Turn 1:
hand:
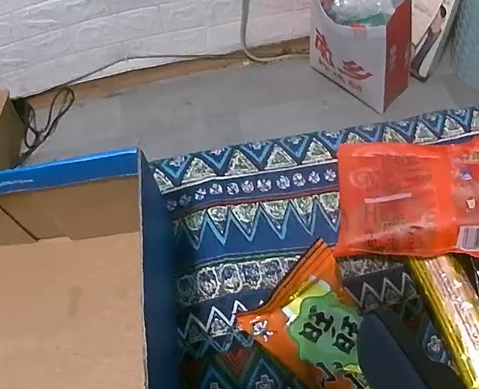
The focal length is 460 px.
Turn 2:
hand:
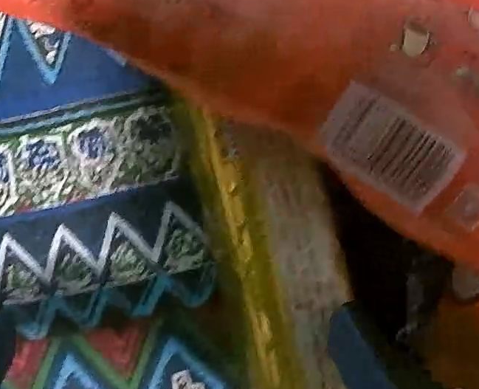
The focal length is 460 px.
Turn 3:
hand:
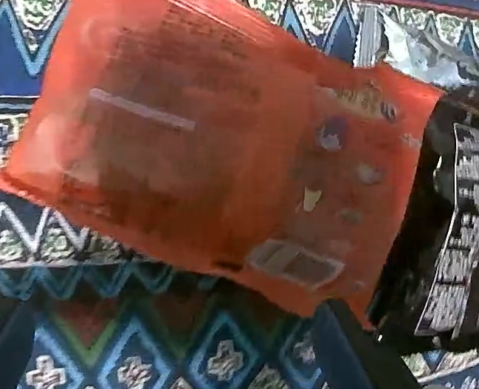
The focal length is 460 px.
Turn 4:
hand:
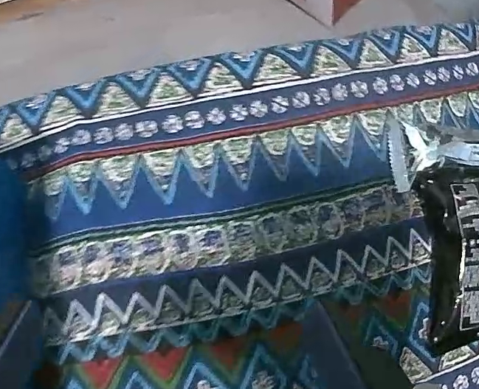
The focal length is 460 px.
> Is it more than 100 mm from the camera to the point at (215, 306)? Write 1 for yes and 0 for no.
1
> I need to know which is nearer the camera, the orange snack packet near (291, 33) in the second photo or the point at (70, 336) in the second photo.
orange snack packet near (291, 33) in the second photo
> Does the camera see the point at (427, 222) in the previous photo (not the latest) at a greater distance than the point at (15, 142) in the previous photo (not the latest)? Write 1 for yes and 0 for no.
1
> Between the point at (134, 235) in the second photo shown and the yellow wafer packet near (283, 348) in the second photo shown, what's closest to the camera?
yellow wafer packet near (283, 348) in the second photo shown
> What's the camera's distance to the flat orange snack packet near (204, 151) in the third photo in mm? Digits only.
145
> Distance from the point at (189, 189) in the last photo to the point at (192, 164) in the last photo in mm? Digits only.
16
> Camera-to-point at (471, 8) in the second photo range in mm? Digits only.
98
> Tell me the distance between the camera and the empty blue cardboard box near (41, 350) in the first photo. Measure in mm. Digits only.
334
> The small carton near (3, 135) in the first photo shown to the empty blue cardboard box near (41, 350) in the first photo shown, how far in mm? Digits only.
674
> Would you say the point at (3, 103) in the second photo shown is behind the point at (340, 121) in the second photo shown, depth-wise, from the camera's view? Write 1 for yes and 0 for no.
1
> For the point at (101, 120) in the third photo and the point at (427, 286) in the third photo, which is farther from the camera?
point at (427, 286) in the third photo
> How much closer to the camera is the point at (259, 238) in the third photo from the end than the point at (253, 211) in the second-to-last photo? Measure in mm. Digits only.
30
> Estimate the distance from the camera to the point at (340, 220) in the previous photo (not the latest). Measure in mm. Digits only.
157
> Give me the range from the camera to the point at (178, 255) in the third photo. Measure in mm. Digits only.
150
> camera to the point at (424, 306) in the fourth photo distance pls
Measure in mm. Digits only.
269
